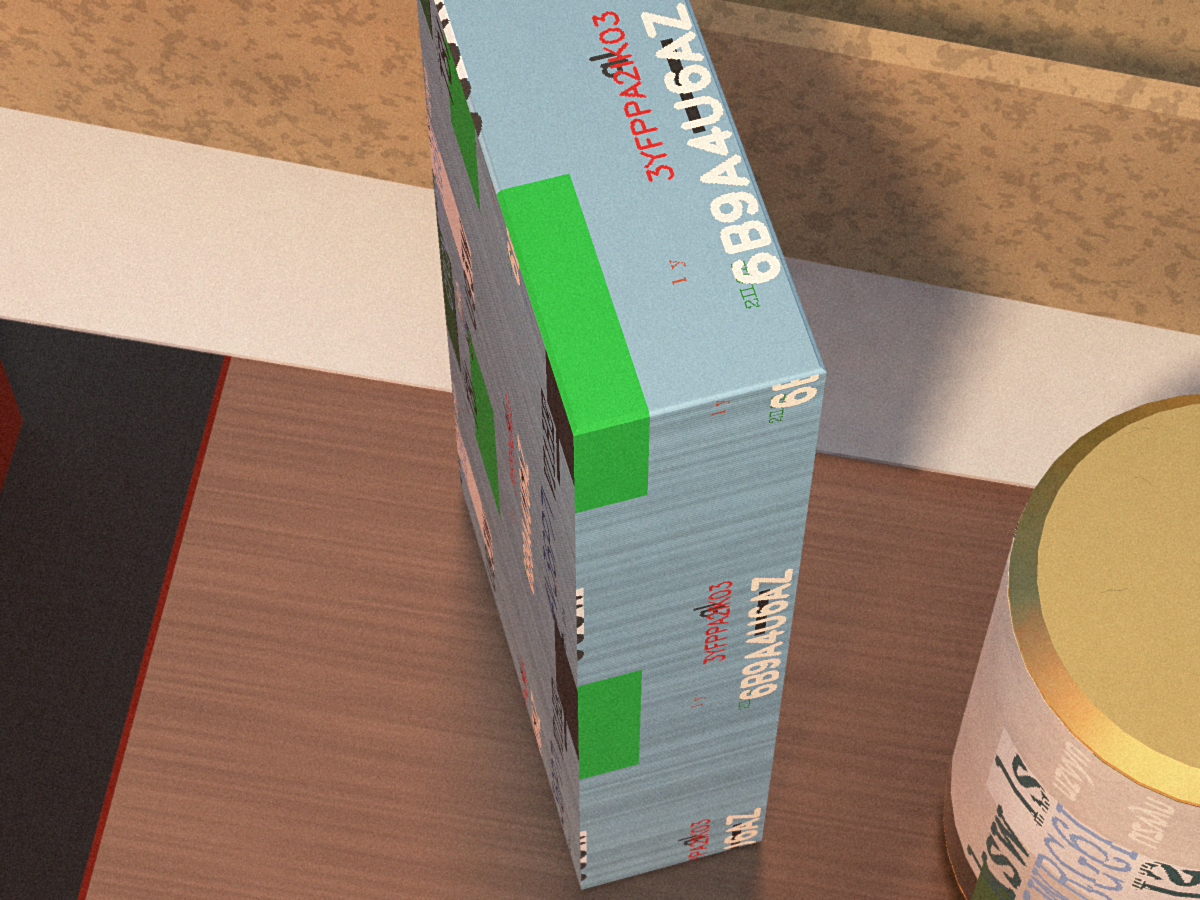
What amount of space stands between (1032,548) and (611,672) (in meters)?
0.070

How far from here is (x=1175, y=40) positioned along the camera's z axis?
0.647 meters

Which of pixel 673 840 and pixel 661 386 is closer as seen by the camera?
pixel 661 386

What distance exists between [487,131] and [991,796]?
0.536 feet

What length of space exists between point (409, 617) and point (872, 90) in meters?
0.138

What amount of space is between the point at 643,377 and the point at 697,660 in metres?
0.089

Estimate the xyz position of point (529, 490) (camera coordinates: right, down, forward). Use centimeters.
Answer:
(-1.1, 0.6, 47.2)

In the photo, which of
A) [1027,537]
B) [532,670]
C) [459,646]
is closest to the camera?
[1027,537]

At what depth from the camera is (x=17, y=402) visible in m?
1.508

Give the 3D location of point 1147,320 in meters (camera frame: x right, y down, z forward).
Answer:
(0.114, -0.027, 0.615)

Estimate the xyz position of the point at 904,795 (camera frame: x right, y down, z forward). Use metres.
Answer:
(0.059, 0.067, 0.569)

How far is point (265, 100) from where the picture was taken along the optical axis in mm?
616

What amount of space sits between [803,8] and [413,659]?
0.175 metres

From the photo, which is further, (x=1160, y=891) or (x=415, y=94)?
(x=415, y=94)

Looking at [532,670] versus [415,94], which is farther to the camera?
[415,94]

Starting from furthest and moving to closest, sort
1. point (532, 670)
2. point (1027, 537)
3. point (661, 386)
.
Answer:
point (532, 670), point (1027, 537), point (661, 386)

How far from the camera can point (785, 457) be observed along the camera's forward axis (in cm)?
42.2

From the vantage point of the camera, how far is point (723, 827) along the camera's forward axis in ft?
1.809

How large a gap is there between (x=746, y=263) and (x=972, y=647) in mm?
193

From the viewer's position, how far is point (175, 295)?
0.620 meters

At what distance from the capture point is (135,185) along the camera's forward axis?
63.3 cm

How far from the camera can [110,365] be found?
1518 millimetres

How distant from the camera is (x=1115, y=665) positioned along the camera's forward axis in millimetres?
462
